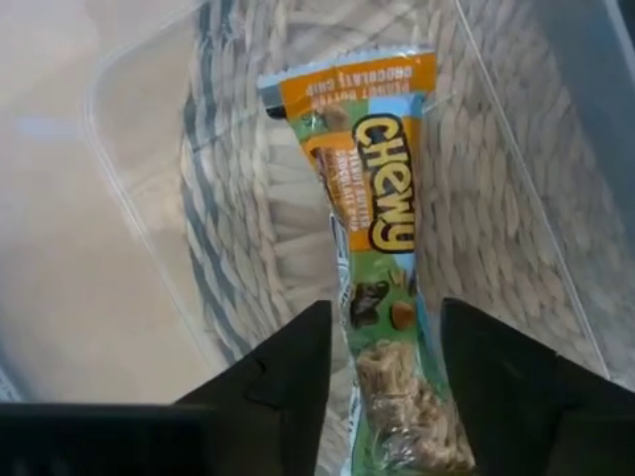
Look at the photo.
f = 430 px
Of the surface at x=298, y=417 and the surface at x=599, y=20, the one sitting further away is the surface at x=599, y=20.
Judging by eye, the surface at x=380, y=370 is 109 mm from the camera.
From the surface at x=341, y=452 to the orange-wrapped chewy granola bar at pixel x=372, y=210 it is 95 mm.
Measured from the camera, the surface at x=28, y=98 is 152 mm away.
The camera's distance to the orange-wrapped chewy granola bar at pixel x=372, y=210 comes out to 105 mm.
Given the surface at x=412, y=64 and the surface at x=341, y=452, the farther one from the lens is the surface at x=341, y=452.
